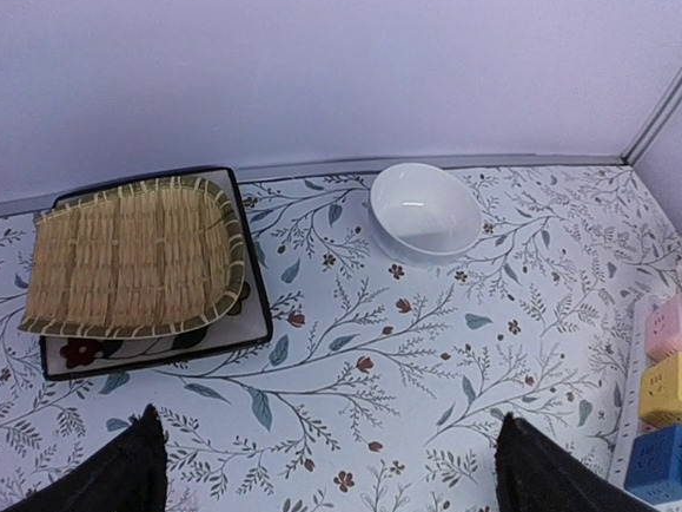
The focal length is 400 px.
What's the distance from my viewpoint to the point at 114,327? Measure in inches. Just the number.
11.1
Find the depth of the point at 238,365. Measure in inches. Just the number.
13.0
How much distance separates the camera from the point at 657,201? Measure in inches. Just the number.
25.9
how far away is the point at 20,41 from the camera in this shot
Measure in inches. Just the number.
9.8
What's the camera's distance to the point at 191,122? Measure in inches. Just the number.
15.7
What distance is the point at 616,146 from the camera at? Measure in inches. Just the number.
26.2
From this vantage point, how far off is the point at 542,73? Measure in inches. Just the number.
18.4
